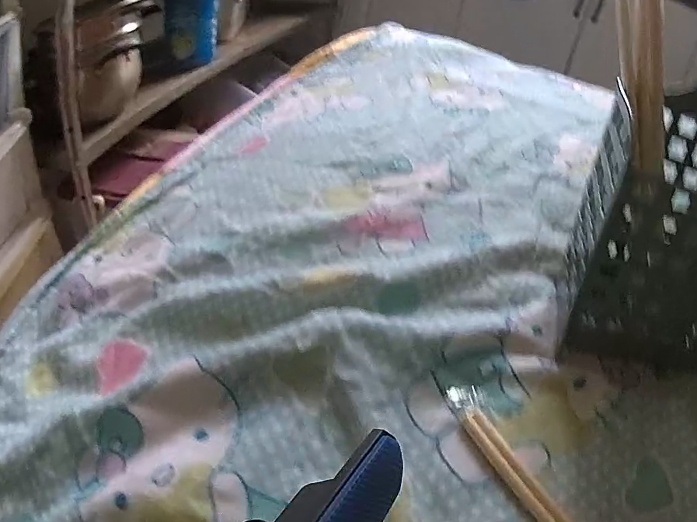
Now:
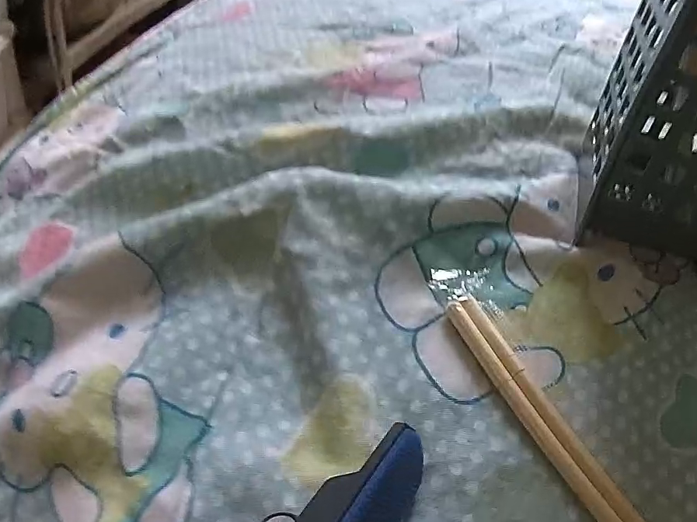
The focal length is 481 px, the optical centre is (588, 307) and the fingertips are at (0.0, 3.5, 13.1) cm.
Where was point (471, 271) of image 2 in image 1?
[475, 386]
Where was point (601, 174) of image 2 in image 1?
[572, 304]
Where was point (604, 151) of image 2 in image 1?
[574, 286]
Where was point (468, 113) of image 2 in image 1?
[465, 255]
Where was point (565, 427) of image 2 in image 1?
[551, 501]
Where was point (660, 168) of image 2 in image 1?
[618, 297]
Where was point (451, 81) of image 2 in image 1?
[448, 221]
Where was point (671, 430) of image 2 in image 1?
[634, 500]
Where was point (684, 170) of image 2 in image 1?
[636, 298]
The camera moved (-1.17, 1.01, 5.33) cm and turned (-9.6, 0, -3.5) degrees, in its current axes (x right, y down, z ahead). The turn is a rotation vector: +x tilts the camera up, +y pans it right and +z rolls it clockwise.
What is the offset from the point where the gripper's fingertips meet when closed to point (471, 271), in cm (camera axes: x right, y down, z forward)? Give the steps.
In image 1: (475, 386)
Lens distortion: too large to triangulate
Depth ≈ 15.8 cm
Right of the camera = (x - centre x) * depth / focal length = (471 - 588) * 15.8 / 481 = -3.8 cm
Down from the camera = (y - centre y) * depth / focal length = (271 - 307) * 15.8 / 481 = -1.2 cm
Offset = (right, down, depth) - fingertips = (-3.8, -1.2, 15.8) - (0.0, 3.5, 13.1) = (-3.8, -4.7, 2.7) cm
Between the fingers? no
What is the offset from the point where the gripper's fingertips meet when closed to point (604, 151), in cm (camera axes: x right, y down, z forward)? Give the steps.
In image 1: (574, 286)
Lens distortion: too large to triangulate
Depth ≈ 17.6 cm
Right of the camera ≈ 0.6 cm
Down from the camera ≈ -5.9 cm
Offset = (right, down, depth) - fingertips = (0.6, -5.9, 17.6) - (0.0, 3.5, 13.1) = (0.6, -9.4, 4.5) cm
Between the fingers? no
